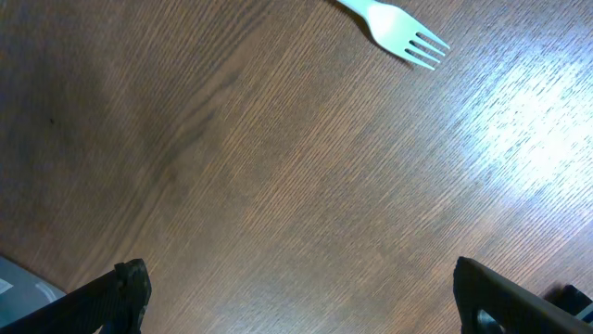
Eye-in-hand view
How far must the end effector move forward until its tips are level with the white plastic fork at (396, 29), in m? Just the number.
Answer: 0.15
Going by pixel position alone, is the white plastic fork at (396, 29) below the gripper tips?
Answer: no
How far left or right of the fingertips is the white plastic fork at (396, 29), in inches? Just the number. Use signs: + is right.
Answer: 3
